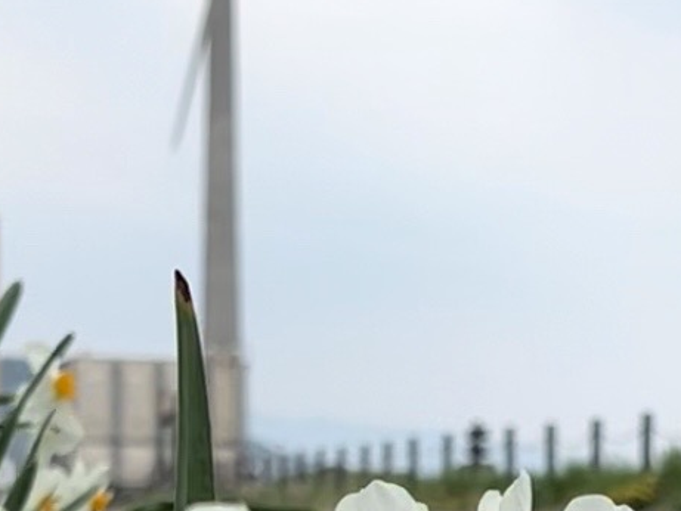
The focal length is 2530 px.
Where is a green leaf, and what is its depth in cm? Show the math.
Pixel: (191, 409)
Opposite edges: (186, 279), (197, 502)
Size in pixels = sqrt((197 - 186)^2 + (502 - 279)^2) = 223 px
Physical size ≈ 5.0 cm
Distance from the camera = focal length * physical size / size in pixels = 2530 * 5.0 / 223 = 56.7 cm
